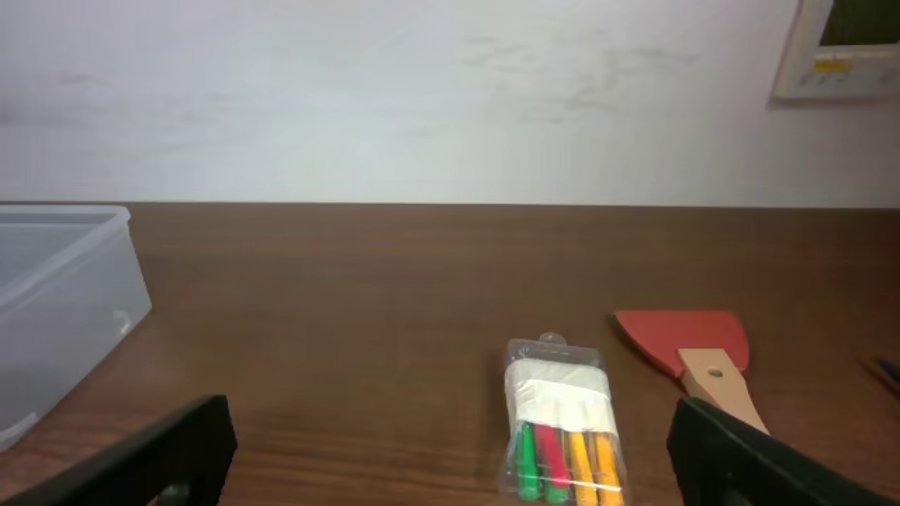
**Question:** If I want the jaws centered on the markers seen at x=566, y=432 vertically in the wrist view, how far up or down do I go?
a. down by 13.0 centimeters
b. up by 13.0 centimeters
**Answer:** a. down by 13.0 centimeters

**Question:** In this picture, how far from the camera is the markers seen at x=566, y=432?
a. 25.8 centimeters
b. 12.6 centimeters
c. 6.2 centimeters
d. 3.0 centimeters
**Answer:** a. 25.8 centimeters

**Question:** distance gripper fingertips→the scraper seen at x=692, y=350?
a. 19.3 centimeters
b. 30.4 centimeters
**Answer:** b. 30.4 centimeters

**Question:** To center the gripper on the markers seen at x=566, y=432, go left or right?
a. right
b. left
**Answer:** a. right

